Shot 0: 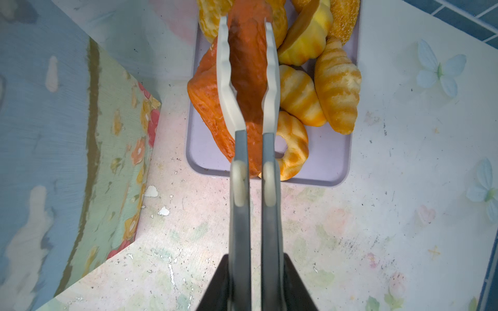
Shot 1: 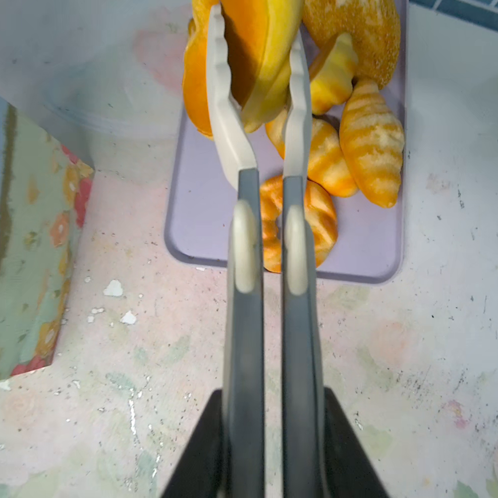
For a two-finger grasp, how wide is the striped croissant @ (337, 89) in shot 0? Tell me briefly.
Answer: About 64 millimetres across.
